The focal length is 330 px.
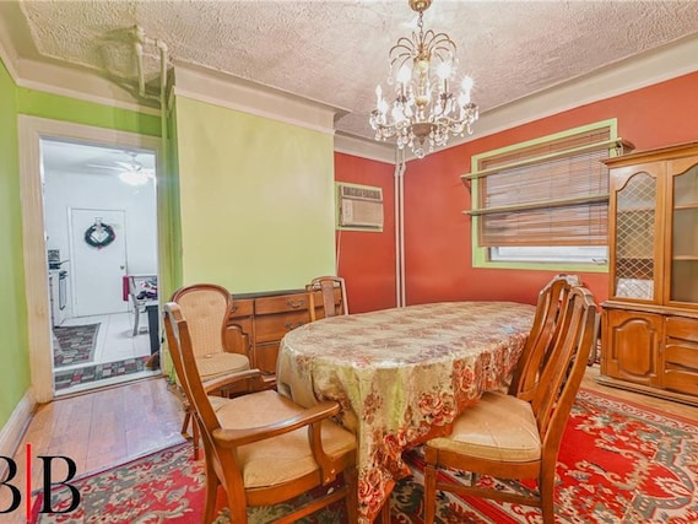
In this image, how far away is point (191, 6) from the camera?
196 centimetres

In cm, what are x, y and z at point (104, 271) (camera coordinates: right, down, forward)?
(-458, 19, 646)

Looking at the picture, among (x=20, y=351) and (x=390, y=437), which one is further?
(x=20, y=351)

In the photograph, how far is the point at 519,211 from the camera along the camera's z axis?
327 cm

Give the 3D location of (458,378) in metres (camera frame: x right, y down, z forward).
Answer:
(0.45, 0.48, 1.33)

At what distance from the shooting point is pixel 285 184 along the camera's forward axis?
3.14m

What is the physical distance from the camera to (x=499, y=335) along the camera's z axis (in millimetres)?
1629

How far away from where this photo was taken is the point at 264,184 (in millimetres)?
3022

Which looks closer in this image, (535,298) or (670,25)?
(670,25)

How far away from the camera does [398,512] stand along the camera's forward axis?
143 centimetres

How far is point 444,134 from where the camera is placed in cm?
203

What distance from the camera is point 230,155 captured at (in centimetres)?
284

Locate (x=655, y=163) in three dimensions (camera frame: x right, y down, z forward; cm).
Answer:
(223, -71, 231)

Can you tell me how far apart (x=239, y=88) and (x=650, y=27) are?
2.98 meters

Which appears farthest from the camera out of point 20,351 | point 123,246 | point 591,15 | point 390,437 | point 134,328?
point 123,246

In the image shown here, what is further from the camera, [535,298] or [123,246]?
[123,246]

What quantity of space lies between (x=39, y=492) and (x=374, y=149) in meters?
4.10

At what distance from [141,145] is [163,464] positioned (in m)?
2.49

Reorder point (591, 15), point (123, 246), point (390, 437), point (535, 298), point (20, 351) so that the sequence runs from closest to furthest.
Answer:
point (390, 437) < point (591, 15) < point (20, 351) < point (535, 298) < point (123, 246)

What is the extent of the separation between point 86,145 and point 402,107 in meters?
2.63

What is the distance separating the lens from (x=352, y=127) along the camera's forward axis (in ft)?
12.4

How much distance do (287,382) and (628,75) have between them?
11.2 feet

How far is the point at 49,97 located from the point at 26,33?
52cm
